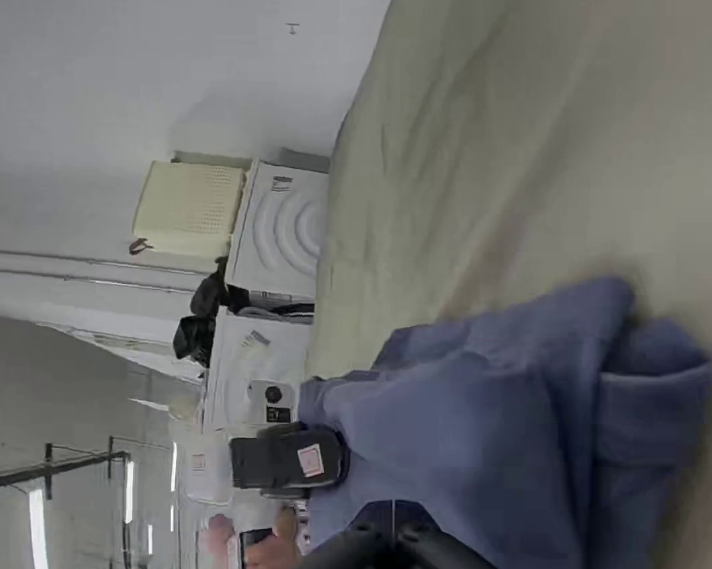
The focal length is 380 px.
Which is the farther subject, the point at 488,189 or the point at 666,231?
the point at 488,189

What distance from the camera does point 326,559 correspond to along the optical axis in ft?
0.229

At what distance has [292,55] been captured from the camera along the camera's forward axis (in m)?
1.158

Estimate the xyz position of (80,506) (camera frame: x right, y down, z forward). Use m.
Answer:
(-4.059, 2.926, 3.922)

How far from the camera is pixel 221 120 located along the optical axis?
1473 millimetres

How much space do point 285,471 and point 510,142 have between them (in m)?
0.251

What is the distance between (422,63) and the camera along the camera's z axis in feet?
1.137

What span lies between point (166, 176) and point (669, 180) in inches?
72.24

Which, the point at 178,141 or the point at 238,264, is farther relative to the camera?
the point at 178,141

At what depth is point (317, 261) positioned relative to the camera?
1427mm

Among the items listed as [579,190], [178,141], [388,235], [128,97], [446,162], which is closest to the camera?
[579,190]

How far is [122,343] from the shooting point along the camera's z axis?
9.861ft

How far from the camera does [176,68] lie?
1.188 metres

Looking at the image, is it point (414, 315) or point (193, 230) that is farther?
point (193, 230)

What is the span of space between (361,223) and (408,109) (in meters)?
0.209

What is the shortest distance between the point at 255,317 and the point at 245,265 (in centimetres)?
20.0

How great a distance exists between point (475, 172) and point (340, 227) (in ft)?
2.057

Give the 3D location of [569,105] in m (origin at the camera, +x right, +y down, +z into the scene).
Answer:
(0.079, -0.072, 0.122)

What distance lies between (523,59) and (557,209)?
88mm

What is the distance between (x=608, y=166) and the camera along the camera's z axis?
4.04 inches

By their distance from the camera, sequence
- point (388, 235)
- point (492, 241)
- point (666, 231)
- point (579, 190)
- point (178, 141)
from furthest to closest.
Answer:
1. point (178, 141)
2. point (388, 235)
3. point (492, 241)
4. point (579, 190)
5. point (666, 231)

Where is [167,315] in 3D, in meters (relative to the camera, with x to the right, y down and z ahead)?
(-1.143, 0.154, 2.148)

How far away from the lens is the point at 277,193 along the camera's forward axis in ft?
4.933
